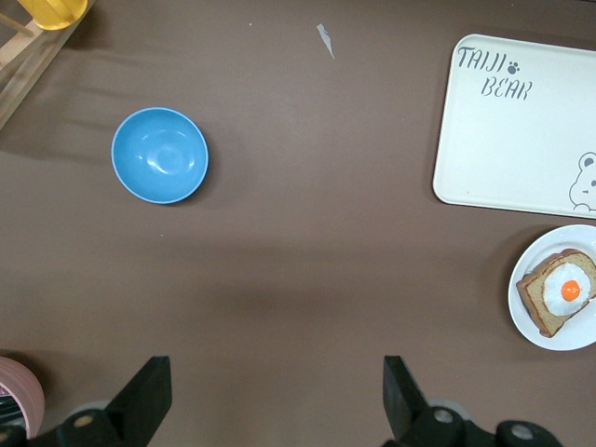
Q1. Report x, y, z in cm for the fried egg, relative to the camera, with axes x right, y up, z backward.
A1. [44.7, -9.0, -59.7]

